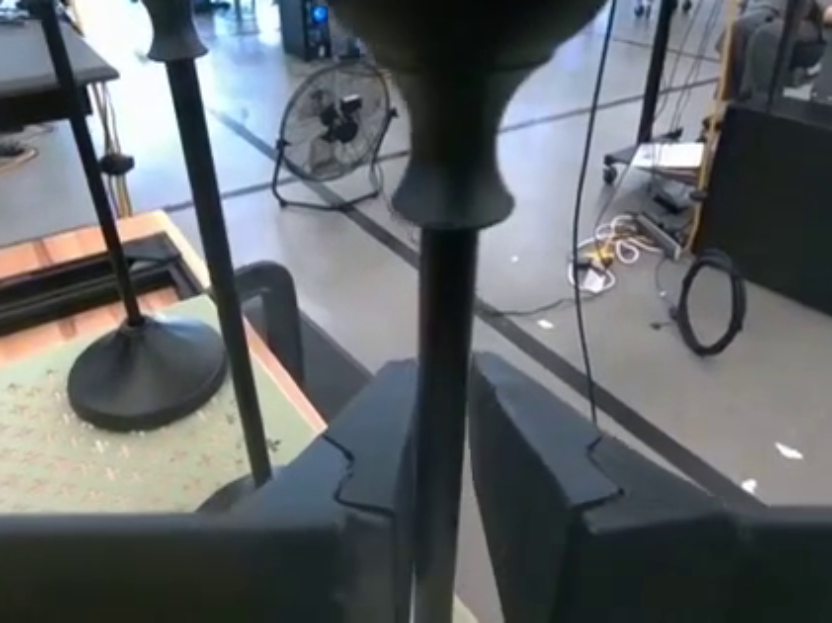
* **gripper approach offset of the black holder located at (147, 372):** 13.8 cm
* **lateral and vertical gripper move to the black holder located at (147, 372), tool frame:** left: 11.0 cm, then down: 7.8 cm
